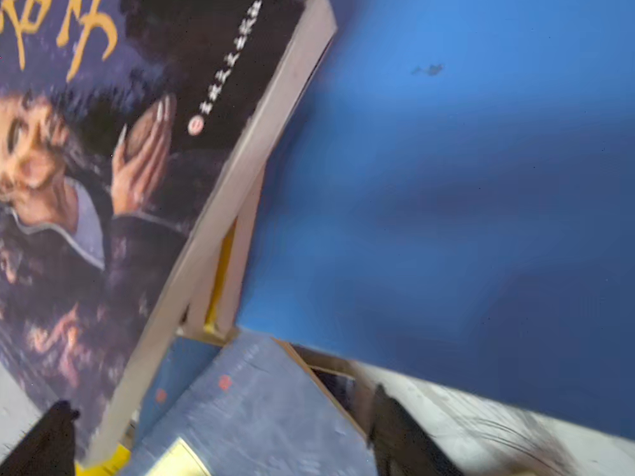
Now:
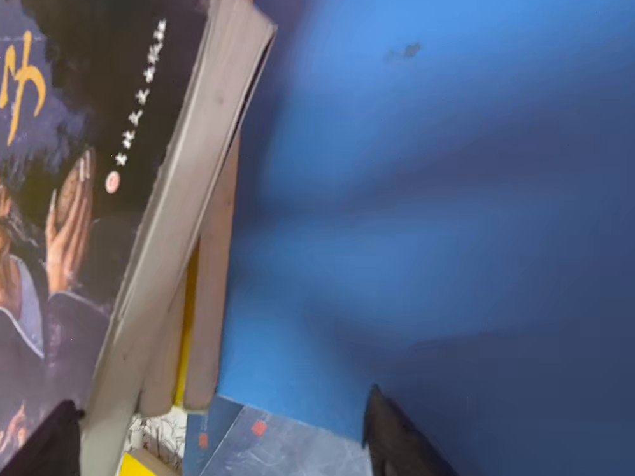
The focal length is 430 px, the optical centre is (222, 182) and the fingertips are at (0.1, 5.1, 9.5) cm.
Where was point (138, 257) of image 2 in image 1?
[218, 189]
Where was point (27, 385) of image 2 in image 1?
[81, 292]
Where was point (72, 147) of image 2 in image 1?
[148, 91]
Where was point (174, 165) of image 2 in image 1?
[257, 119]
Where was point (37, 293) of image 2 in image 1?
[99, 213]
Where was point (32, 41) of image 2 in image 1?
out of view
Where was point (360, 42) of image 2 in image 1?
[392, 55]
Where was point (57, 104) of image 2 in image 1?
[130, 52]
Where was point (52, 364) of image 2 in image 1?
[115, 274]
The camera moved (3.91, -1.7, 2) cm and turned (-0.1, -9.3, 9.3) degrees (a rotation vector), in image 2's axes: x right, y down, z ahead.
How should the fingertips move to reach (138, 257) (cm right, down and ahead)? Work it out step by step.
Same point in image 1: (218, 189)
Lens distortion: small
With the camera's turn undone = (218, 189) rotated by (0.1, 9.3, -9.3) degrees = (289, 183)
Disparity in x = 289 - 138 = 151 px
Pixels from centre = 289 - 222 = 67 px
Depth = (focal length * move right - pixels from centre * move ahead) / disparity = (430 * 3.91 - 67 * 2) / 151 = (1681.3 - 134) / 151 = 1547.3 / 151 = 10.2 cm
Right of the camera = (x - centre x) * depth / focal length = (138 - 222) * 10.2 / 430 = -2.0 cm
Down from the camera = (y - centre y) * depth / focal length = (257 - 182) * 10.2 / 430 = 1.8 cm
Offset = (right, down, depth) - fingertips = (-2.0, 1.8, 10.2) - (0.1, 5.1, 9.5) = (-2.1, -3.3, 0.7) cm
Is that point where the fingertips would close? no
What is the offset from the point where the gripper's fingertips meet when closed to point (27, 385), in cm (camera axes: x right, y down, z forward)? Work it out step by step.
Same point in image 1: (81, 292)
Lens distortion: small
With the camera's turn undone = (81, 292) rotated by (0.1, 9.3, -9.3) degrees = (173, 302)
Disparity in x = 173 - 27 = 146 px
Pixels from centre = 173 - 222 = -49 px
Depth = (focal length * move right - pixels from centre * move ahead) / disparity = (430 * 3.91 - (-49) * 2) / 146 = (1681.3 - (-98)) / 146 = 1779.3 / 146 = 12.2 cm
Right of the camera ≈ -5.6 cm
Down from the camera ≈ 5.4 cm
Offset = (right, down, depth) - fingertips = (-5.6, 5.4, 12.2) - (0.1, 5.1, 9.5) = (-5.7, 0.3, 2.7) cm
Is that point where the fingertips would close? no
